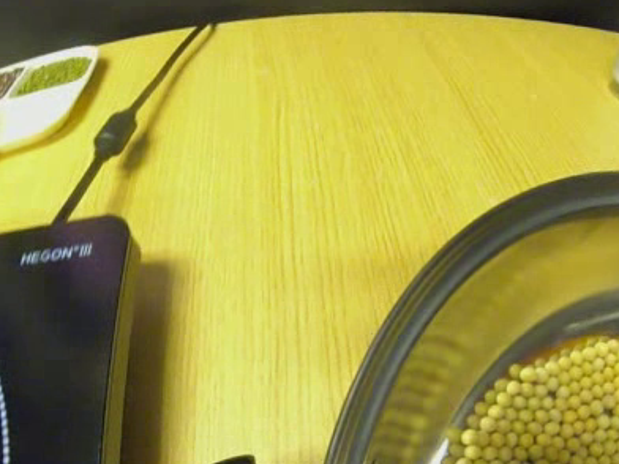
Between pixel column 289, row 324 and pixel column 87, row 160, which is at greater depth? -> It would be pixel column 87, row 160.
pixel column 217, row 336 or pixel column 335, row 175 nearer to camera -> Pixel column 217, row 336 is nearer the lens.
What's the distance to pixel column 439, row 155 from the camera position? -> 11.4 inches or so.
Pick the farther one: pixel column 22, row 381 or pixel column 327, row 439. -> Pixel column 327, row 439 sits farther back.
